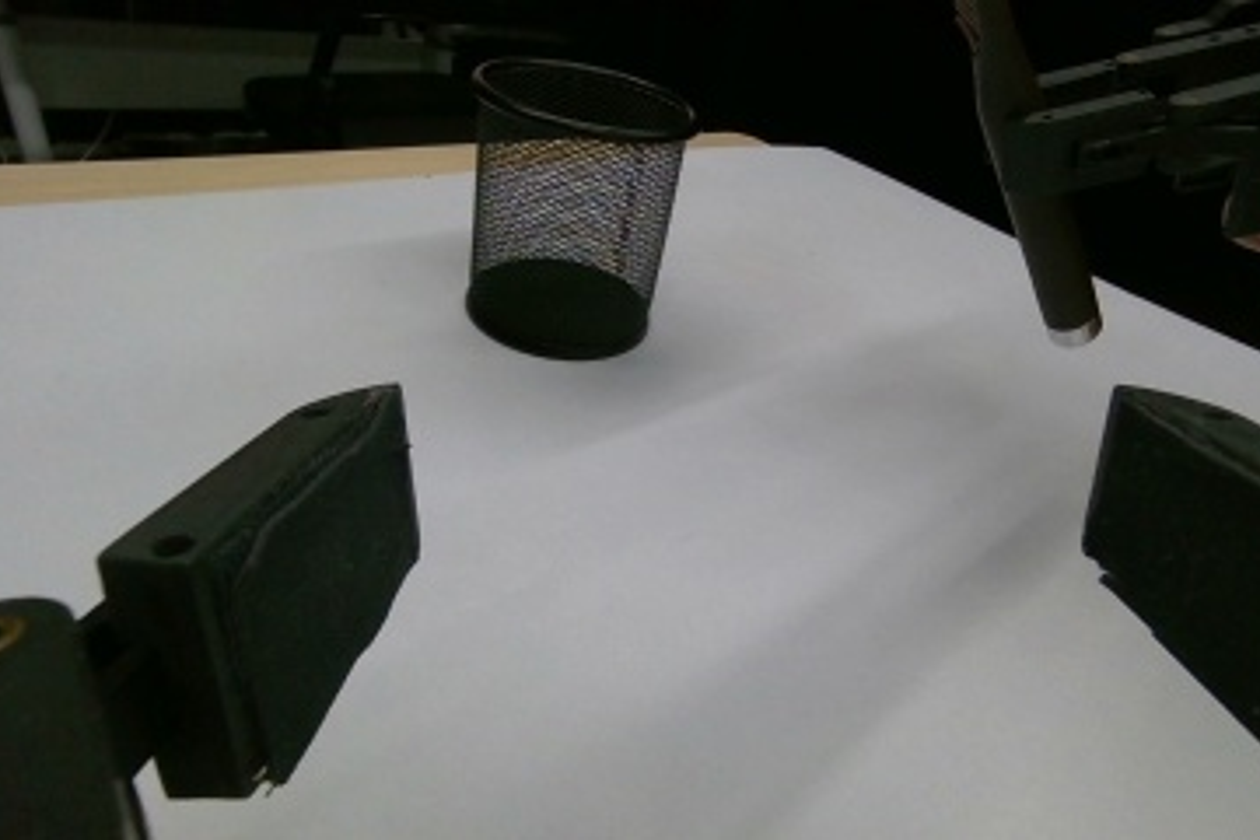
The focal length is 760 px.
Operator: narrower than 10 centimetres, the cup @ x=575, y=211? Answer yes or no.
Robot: Yes.
